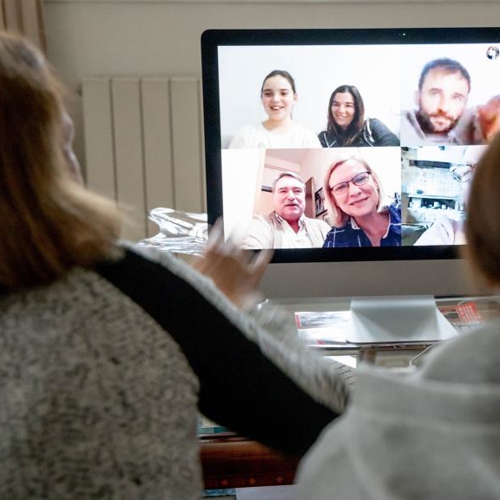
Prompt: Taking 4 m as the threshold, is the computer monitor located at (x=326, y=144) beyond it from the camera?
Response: No.

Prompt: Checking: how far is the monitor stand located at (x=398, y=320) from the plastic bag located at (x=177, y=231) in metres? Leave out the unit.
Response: 0.65

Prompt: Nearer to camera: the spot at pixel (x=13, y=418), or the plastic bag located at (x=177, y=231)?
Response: spot at pixel (x=13, y=418)

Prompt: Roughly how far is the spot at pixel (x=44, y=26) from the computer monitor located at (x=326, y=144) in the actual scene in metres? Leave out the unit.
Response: 1.59

